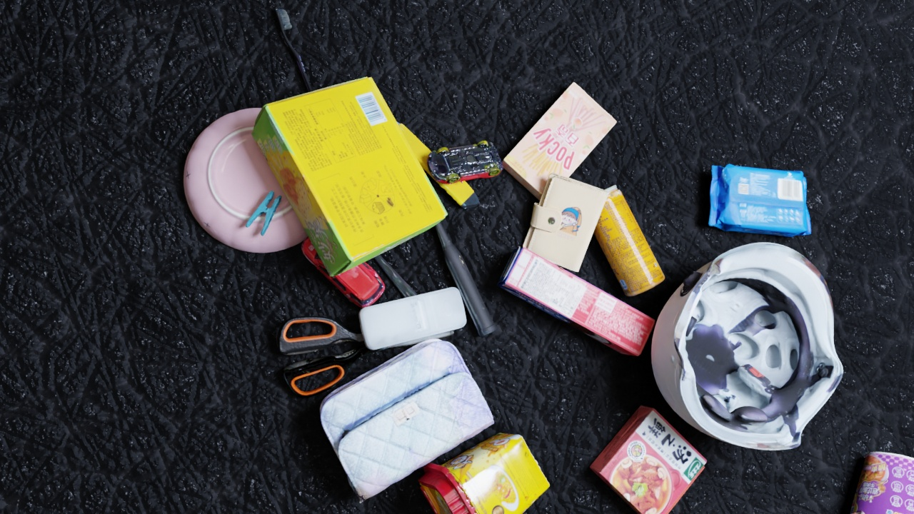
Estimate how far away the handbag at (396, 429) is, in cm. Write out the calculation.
Edge pixels: (335, 453), (472, 376)
Actual span ~ 19.4 cm
Span in the image = sqrt((472 - 335)**2 + (453 - 376)**2) = 157 px
Focal length ~ 660 px
Depth = focal length * actual span / span in the image = 660 * 19.4 / 157 = 81.6 cm
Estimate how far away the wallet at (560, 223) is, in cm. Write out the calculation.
Edge pixels: (580, 181), (549, 261)
Actual span ~ 11.4 cm
Span in the image = sqrt((580 - 549)**2 + (261 - 181)**2) = 86 px
Depth = focal length * actual span / span in the image = 660 * 11.4 / 86 = 87.5 cm
